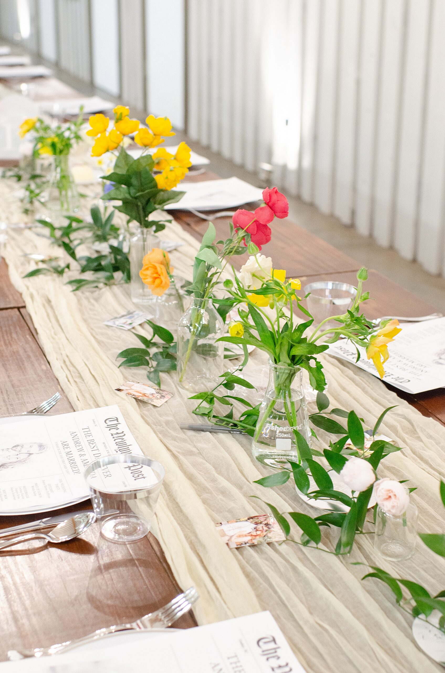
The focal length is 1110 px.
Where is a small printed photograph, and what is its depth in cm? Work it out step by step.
Pixel: (251, 531)
Edge pixels: (219, 533), (280, 529)
Size in pixels = √((280 − 219)² + (533 − 529)²) = 61 px
True size ≈ 6.8 cm
Distance = focal length × true size ÷ size in pixels = 1110 × 6.8 ÷ 61 = 123.7 cm
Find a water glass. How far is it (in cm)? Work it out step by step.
Pixel: (124, 494)
Edge pixels: (123, 542), (125, 455)
Size in pixels = √((125 − 123)² + (542 − 455)²) = 87 px
True size ≈ 9.4 cm
Distance = focal length × true size ÷ size in pixels = 1110 × 9.4 ÷ 87 = 119.9 cm
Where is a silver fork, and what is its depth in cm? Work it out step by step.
Pixel: (139, 624)
Edge pixels: (10, 659), (198, 597)
Size in pixels = √((198 − 10)² + (659 − 597)²) = 198 px
True size ≈ 19.6 cm
Distance = focal length × true size ÷ size in pixels = 1110 × 19.6 ÷ 198 = 109.9 cm
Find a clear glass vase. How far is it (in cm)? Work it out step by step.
Pixel: (282, 418)
Edge pixels: (273, 466), (287, 365)
Size in pixels = √((287 − 273)² + (466 − 365)²) = 102 px
True size ≈ 12.3 cm
Distance = focal length × true size ÷ size in pixels = 1110 × 12.3 ÷ 102 = 133.9 cm
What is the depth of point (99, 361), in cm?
161.7
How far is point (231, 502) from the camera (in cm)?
127.9
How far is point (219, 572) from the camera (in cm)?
115.7
